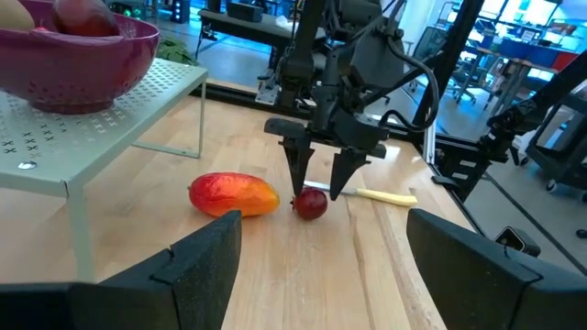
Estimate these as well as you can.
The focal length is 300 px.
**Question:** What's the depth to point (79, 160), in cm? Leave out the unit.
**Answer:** 19.9

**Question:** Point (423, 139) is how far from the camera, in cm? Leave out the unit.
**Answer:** 78.8

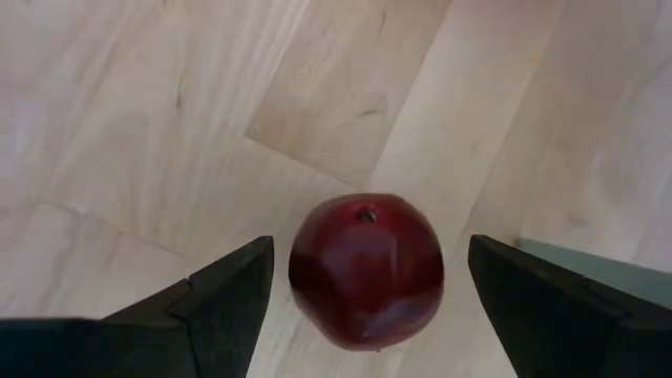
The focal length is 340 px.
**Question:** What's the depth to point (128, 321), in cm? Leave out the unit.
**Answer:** 5.4

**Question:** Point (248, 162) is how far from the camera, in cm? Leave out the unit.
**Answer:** 12.5

